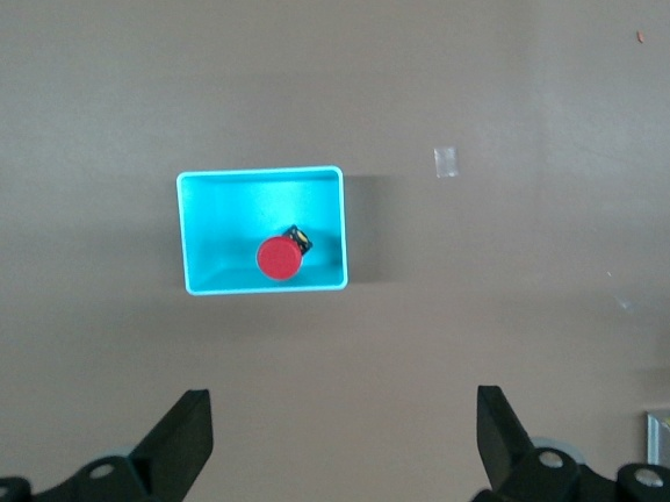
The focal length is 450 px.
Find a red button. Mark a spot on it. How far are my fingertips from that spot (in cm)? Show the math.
Where the fingertips would meet: pixel (346, 398), depth ≈ 16.4 cm
Red button: pixel (280, 255), depth ≈ 38.7 cm
Ahead = object depth - fingertip depth = 38.7 - 16.4 = 22.3 cm
Right of the fingertips ≈ -7.1 cm
Down from the fingertips ≈ -3.9 cm
Total distance = √(ahead² + right² + down²) = √(22.3² + (-7.1)² + (-3.9)²) = 23.7 cm
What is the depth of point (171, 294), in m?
0.467
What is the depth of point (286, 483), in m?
0.492
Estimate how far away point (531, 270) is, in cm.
47.3
